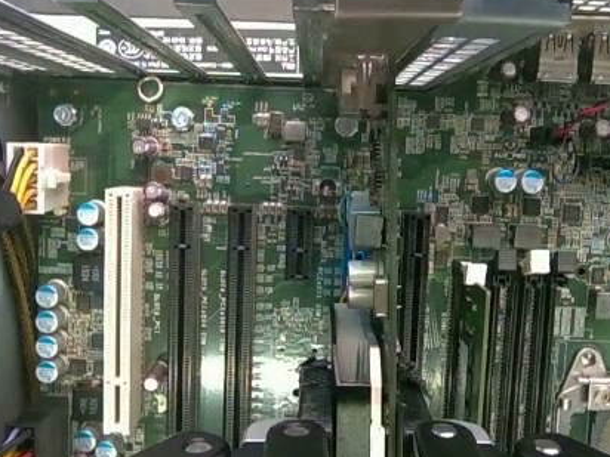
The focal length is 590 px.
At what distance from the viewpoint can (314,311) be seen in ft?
0.70

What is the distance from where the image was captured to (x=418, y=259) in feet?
0.68

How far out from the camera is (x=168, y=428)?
0.719ft

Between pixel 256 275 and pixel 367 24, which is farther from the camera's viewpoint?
pixel 256 275

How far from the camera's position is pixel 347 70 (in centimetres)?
15.5

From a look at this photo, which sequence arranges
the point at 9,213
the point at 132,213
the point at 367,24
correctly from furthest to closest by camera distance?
the point at 132,213 > the point at 9,213 > the point at 367,24

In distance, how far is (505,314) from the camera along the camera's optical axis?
0.692 ft

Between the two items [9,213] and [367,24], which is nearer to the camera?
[367,24]

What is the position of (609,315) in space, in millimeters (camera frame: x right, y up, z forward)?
(111, -32, 210)

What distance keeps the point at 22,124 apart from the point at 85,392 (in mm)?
99

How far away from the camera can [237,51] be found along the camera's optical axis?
0.482 feet

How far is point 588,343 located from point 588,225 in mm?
44

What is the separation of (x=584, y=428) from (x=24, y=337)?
0.21 metres

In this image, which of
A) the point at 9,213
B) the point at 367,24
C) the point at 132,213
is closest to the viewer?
the point at 367,24

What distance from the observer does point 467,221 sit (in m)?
0.21

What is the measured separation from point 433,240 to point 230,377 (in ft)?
0.29

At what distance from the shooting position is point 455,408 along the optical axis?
21.5 centimetres

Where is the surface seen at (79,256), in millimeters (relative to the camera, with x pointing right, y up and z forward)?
(-80, -10, 211)

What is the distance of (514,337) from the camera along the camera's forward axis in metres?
0.21

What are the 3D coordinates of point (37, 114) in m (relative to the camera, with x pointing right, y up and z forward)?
(-0.095, 0.041, 0.208)

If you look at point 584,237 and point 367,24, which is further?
point 584,237

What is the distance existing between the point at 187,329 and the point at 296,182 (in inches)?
2.62

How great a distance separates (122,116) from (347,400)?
133mm
